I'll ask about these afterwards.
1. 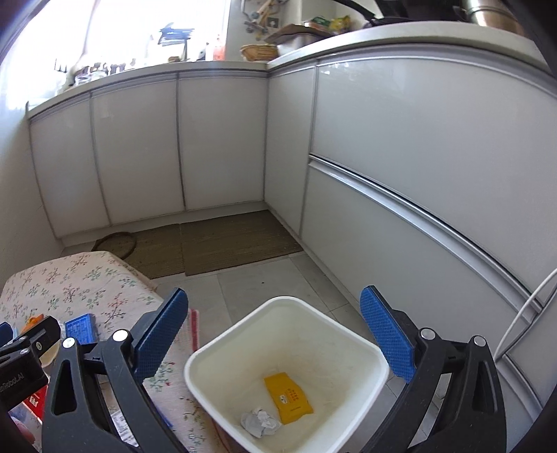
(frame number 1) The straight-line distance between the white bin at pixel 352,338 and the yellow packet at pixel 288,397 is 253 mm.
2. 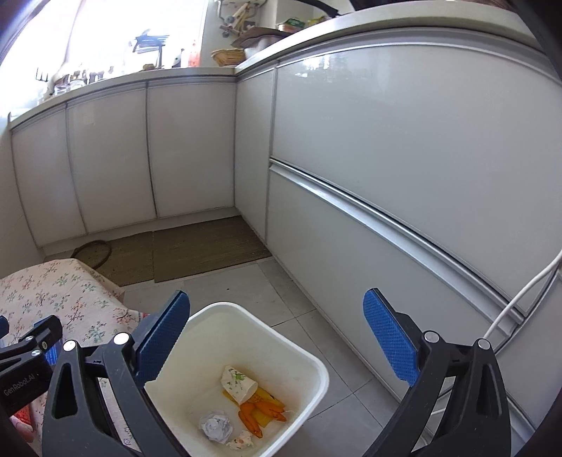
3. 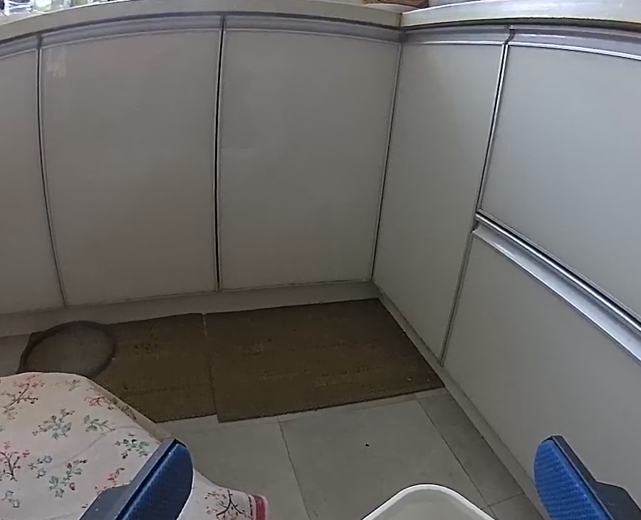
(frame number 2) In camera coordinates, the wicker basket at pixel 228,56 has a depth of 744 mm.
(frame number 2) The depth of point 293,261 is 636 mm.
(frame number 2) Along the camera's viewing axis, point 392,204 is 303 mm out.
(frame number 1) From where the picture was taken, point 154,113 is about 683 mm away.
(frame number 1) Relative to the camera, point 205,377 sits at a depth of 252 mm.
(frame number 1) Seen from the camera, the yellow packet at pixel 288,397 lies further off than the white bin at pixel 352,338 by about 100 mm.
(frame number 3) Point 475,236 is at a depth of 698 mm.
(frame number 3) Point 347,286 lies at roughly 1164 mm from the camera.
